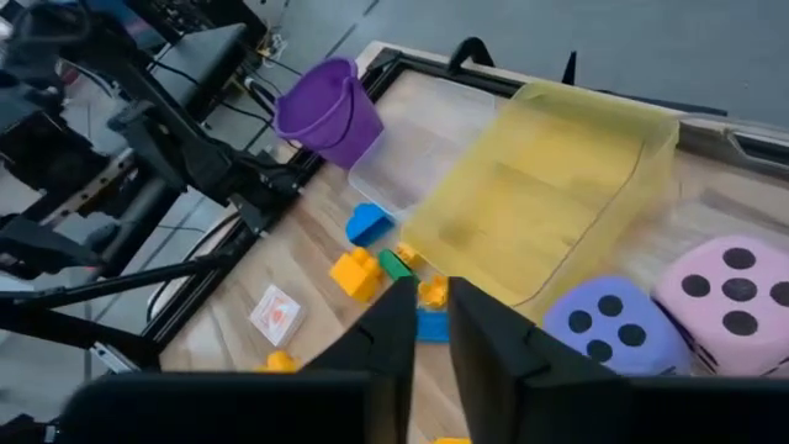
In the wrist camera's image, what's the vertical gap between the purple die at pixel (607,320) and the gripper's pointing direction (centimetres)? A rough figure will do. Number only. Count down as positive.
+12
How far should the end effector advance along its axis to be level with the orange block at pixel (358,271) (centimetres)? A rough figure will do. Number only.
39
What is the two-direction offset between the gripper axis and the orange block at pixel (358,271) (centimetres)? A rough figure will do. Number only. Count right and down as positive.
[-6, +19]
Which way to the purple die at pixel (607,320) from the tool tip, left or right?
right
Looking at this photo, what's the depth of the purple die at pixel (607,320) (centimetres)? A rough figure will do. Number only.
30
